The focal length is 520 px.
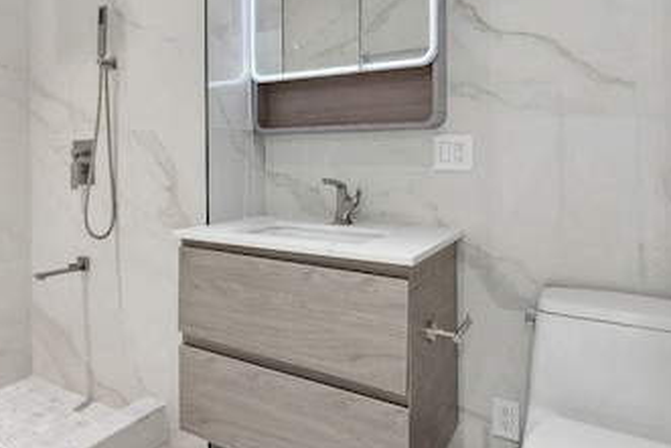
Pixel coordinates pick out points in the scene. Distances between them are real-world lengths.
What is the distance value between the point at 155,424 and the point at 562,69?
1716 millimetres

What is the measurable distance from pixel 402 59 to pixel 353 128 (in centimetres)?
26

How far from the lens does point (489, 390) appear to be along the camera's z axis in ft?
5.66

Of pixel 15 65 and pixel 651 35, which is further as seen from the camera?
pixel 15 65

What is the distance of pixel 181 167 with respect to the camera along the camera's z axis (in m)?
1.73

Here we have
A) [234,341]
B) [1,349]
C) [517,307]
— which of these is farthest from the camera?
[1,349]

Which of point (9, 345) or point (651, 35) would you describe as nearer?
point (651, 35)

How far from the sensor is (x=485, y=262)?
5.54 ft

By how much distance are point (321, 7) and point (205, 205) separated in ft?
2.62

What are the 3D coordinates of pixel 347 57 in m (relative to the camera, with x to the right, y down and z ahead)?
(0.03, -0.56, 1.72)

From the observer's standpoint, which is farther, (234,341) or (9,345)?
(9,345)

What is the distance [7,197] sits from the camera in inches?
77.6

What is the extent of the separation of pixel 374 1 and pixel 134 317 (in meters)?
1.41

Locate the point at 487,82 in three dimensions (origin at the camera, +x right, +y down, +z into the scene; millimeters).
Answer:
(433, -431, 1636)

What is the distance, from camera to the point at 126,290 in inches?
74.7

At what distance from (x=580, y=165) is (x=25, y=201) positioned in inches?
81.3

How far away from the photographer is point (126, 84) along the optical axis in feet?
5.93

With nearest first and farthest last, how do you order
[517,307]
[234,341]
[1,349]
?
[234,341] < [517,307] < [1,349]

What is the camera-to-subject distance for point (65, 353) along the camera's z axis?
6.76 ft

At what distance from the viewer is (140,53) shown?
1.76m

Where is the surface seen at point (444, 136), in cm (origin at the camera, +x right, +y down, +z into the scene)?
(32, -28, 169)

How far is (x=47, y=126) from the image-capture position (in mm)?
1993

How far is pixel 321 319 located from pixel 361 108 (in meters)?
0.79
